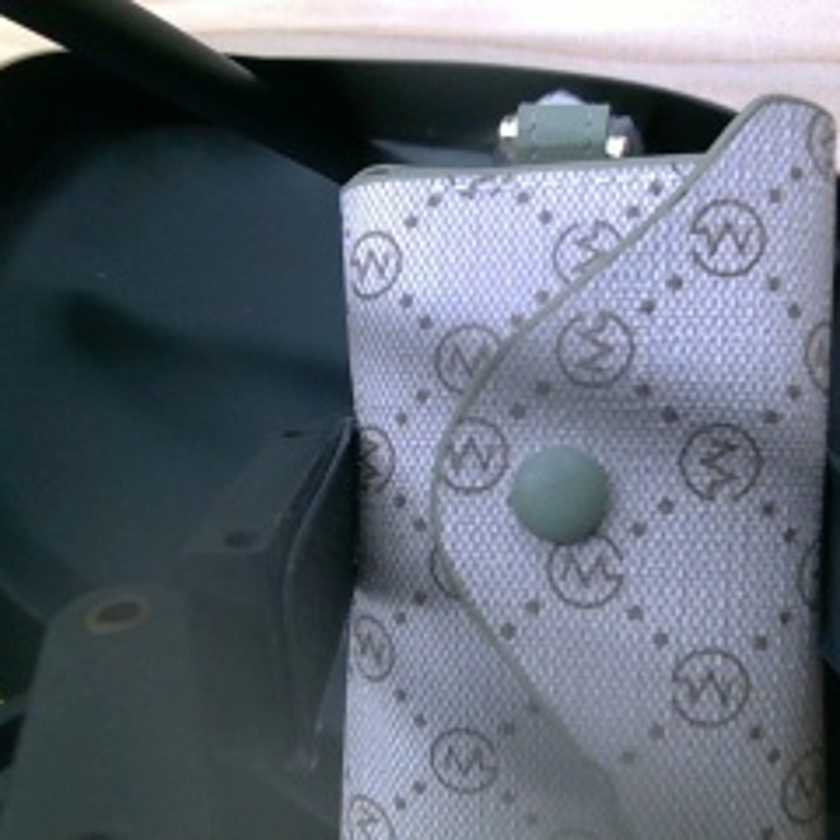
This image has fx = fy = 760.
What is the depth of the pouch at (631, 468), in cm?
8.5
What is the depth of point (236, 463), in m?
0.184
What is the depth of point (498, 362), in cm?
8.4
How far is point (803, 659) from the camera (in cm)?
8.3
